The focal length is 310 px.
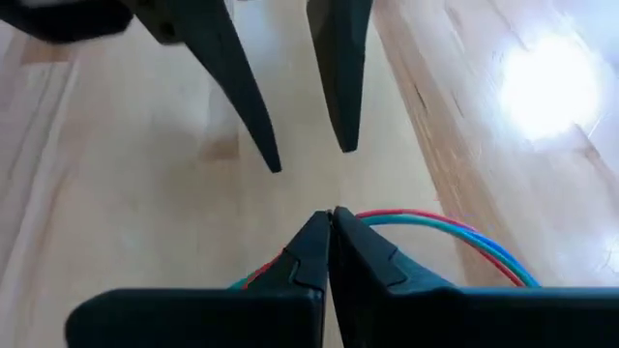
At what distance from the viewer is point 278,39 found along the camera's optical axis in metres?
0.21

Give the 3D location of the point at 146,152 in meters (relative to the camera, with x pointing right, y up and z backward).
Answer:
(-0.086, 0.011, -0.167)

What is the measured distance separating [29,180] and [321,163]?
0.487ft

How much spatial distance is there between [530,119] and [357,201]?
0.399ft

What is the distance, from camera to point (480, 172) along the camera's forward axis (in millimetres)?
169

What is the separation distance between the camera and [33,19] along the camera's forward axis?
10.5 centimetres

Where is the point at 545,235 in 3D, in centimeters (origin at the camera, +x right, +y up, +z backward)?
(11.8, -3.1, -15.4)

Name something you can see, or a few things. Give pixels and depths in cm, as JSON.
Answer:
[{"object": "curved stretch", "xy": [372, 217], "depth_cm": 15.5}]

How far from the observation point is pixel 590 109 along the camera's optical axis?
192 mm

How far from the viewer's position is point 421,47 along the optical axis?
0.694 feet

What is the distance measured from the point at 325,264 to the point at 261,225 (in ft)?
0.29

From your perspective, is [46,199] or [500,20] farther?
[500,20]

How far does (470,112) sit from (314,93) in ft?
0.31

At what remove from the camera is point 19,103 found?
0.18 metres

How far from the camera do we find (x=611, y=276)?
14.6 cm

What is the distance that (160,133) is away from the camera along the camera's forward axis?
173mm

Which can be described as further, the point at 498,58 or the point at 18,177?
the point at 498,58

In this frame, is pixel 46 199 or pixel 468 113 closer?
pixel 46 199
